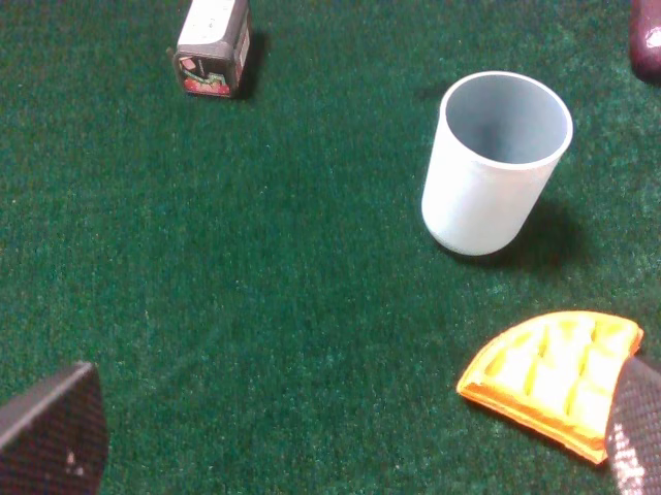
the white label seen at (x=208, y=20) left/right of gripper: Left.
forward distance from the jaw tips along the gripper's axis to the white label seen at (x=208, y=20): 0.397 meters.
